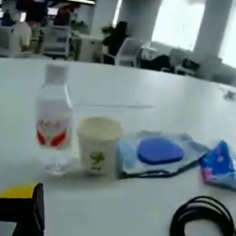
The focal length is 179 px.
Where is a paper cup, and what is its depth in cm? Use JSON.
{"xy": [99, 145], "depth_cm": 25.3}
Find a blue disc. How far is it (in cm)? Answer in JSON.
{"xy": [158, 152], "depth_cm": 36.7}
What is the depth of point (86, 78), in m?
0.755
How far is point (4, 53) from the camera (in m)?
1.788
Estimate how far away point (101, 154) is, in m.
0.264
